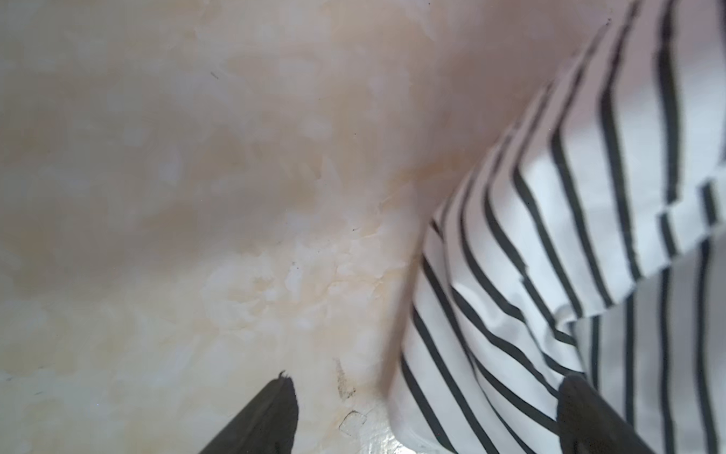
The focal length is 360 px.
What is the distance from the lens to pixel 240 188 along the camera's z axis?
212mm

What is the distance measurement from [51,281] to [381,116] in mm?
183

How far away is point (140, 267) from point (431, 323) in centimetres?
15.1

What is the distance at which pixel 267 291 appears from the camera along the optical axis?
21.2 cm

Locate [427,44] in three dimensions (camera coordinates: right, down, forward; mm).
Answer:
(43, -111, 223)

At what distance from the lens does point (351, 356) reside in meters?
0.214

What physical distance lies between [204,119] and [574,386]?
209 mm

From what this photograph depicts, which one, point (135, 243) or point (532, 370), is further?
point (135, 243)

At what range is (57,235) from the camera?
0.674 ft

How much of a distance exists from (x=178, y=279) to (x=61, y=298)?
5.0cm

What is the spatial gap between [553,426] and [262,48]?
24.5 cm

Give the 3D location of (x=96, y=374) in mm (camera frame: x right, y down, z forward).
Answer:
(-126, 66, 205)

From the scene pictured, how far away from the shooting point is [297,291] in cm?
21.3

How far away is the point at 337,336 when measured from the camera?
0.213 m

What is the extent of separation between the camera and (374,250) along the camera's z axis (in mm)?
217

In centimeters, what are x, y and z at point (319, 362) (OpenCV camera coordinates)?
(-2.2, 6.9, 21.2)

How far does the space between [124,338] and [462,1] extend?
0.873 ft

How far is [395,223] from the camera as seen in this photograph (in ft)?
0.715

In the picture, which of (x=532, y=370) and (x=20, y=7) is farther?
(x=20, y=7)

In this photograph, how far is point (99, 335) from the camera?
20.5cm
